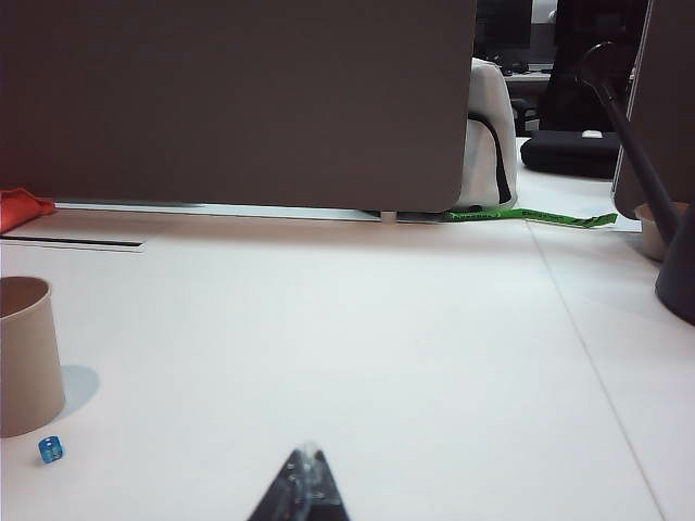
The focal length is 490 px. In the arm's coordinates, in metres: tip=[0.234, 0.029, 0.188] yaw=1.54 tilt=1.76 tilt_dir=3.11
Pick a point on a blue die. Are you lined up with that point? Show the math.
Blue die: at (49, 445)
Going straight down, the gripper lands: below the image
Error right in the image ~ -0.192 m
Error up in the image ~ 0.173 m
Image right, in the arm's axes = (cos(yaw), sin(yaw)) = (cos(1.54), sin(1.54)) = (0.031, 1.000)
Image up, in the arm's axes = (-sin(yaw), cos(yaw)) = (-1.000, 0.031)
Move = error right * image right + error up * image up = -0.192 * (0.031, 1.000) + 0.173 * (-1.000, 0.031) = (-0.179, -0.187) m
New position = tip + move = (0.234, 0.029) + (-0.179, -0.187) = (0.055, -0.158) m
Distance to move = sqrt((-0.179)**2 + (-0.187)**2) = 0.259 m
Lined up (within 0.02 m)? 0.259 >= 0.02, so no
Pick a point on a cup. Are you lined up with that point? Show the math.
Cup: at (33, 391)
Going straight down, the gripper lands: below the image
Error right in the image ~ -0.215 m
Error up in the image ~ 0.201 m
Image right, in the arm's axes = (cos(yaw), sin(yaw)) = (cos(1.54), sin(1.54)) = (0.031, 1.000)
Image up, in the arm's axes = (-sin(yaw), cos(yaw)) = (-1.000, 0.031)
Move = error right * image right + error up * image up = -0.215 * (0.031, 1.000) + 0.201 * (-1.000, 0.031) = (-0.208, -0.209) m
New position = tip + move = (0.234, 0.029) + (-0.208, -0.209) = (0.026, -0.180) m
Distance to move = sqrt((-0.208)**2 + (-0.209)**2) = 0.295 m
Lined up (within 0.02 m)? 0.295 >= 0.02, so no
